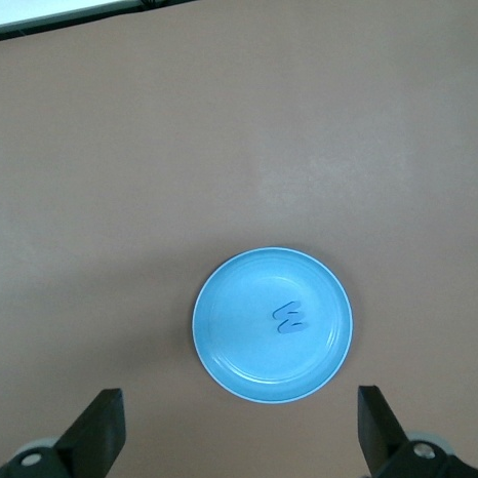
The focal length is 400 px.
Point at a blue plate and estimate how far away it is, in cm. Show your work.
Position in the image: (273, 315)
Endpoints: (193, 325), (352, 325)
Apparent size = 352 - 193 = 159 px
True size ≈ 19.7 cm
Distance = focal length · true size / apparent size = 400 · 19.7 / 159 = 49.6 cm
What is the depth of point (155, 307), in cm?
50.9
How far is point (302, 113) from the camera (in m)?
0.50
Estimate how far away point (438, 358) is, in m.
0.52
